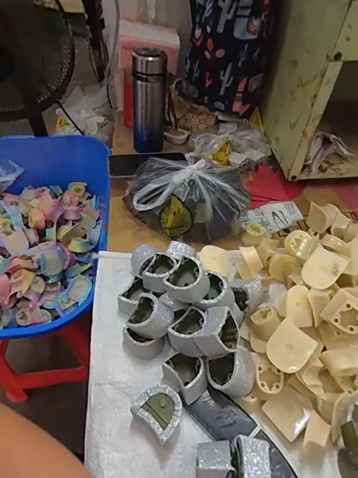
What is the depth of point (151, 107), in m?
0.59
